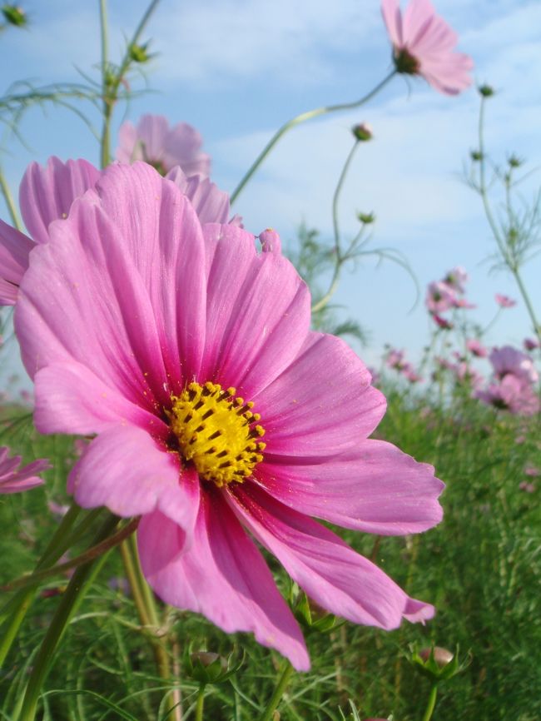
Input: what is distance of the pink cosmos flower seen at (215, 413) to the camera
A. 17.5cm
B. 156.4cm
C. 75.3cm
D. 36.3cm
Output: A
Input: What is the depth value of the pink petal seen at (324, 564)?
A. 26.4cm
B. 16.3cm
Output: B
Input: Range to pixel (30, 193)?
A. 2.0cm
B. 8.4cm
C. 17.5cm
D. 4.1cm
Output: C
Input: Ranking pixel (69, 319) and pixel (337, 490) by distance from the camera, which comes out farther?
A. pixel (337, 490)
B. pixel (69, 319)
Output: A
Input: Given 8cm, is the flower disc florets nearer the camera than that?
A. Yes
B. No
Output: B
